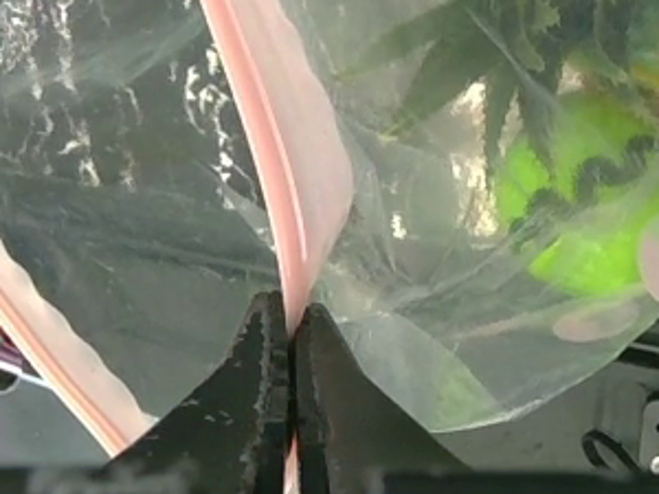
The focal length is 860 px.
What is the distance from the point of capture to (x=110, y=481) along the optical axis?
3.4 centimetres

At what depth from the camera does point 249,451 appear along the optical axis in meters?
0.085

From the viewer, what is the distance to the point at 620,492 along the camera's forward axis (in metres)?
0.035

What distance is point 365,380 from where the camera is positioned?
0.106 metres

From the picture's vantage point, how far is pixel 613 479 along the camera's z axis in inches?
1.38

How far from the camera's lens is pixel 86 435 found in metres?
0.663
